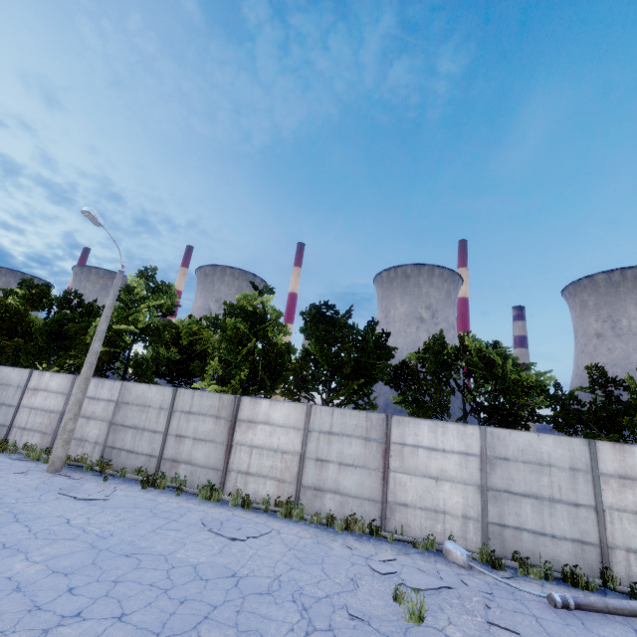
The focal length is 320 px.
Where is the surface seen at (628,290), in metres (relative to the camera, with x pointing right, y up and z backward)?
(69.36, 6.35, -71.25)

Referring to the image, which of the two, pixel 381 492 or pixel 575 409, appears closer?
pixel 381 492

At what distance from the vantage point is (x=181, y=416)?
44.0ft

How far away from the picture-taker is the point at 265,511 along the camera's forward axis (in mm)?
10875

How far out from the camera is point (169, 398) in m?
13.8

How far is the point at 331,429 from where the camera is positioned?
38.8ft

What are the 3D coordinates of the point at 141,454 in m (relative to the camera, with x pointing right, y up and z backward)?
(-7.45, -5.73, -13.43)

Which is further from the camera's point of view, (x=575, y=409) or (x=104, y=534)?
(x=575, y=409)

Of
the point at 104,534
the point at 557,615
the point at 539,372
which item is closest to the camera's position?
the point at 557,615

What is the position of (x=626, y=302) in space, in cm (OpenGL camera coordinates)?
(6867, 366, -7100)

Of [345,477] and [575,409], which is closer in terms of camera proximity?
[345,477]

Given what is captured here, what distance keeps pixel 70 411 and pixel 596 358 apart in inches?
3731

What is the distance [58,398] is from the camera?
1555 cm

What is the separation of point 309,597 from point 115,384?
13.0 meters

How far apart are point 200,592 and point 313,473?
5990 mm

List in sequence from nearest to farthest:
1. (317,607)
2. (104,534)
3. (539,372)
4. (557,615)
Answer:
(317,607) < (557,615) < (104,534) < (539,372)

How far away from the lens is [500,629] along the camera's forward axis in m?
5.99

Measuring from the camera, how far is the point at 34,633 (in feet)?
14.5

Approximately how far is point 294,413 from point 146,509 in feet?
17.9

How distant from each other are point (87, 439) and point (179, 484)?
5.53 meters

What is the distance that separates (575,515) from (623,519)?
1164mm

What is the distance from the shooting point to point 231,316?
59.1 feet

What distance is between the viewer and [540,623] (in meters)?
6.38
